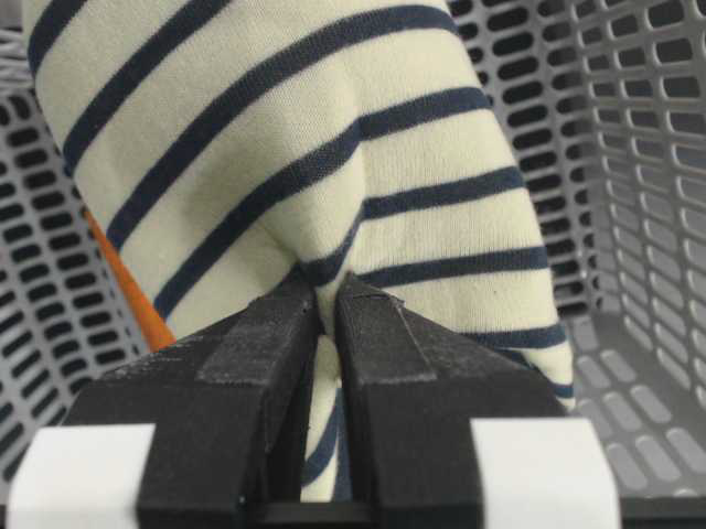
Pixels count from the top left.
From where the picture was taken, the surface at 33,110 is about forty-three centimetres away.
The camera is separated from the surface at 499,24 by forty-five centimetres.
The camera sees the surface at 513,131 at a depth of forty-six centimetres.
